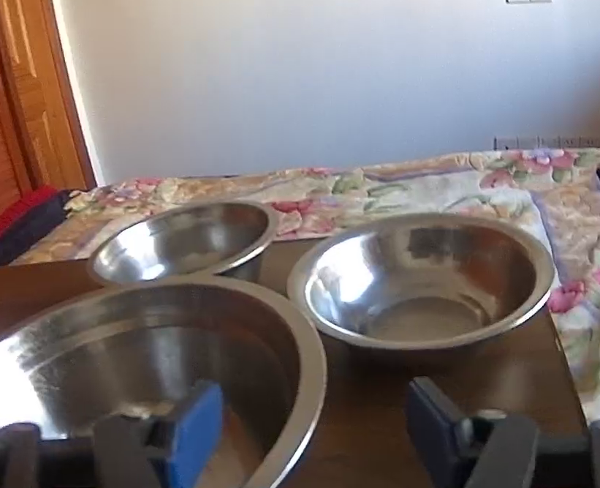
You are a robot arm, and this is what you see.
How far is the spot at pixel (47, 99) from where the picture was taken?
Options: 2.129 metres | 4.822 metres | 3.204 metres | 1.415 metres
2.129 metres
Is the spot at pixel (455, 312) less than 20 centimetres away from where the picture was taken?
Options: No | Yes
No
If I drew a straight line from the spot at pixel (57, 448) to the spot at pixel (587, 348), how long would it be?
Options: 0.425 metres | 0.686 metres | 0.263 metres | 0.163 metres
0.686 metres
